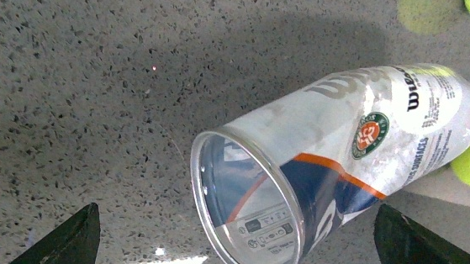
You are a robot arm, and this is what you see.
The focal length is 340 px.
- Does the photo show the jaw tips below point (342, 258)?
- No.
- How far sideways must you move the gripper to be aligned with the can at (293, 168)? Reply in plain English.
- Roughly 1.0 inches right.
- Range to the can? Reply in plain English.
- It's about 5.0 inches away.
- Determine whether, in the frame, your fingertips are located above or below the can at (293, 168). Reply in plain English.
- The fingertips appear below the can at (293, 168) in the frame.
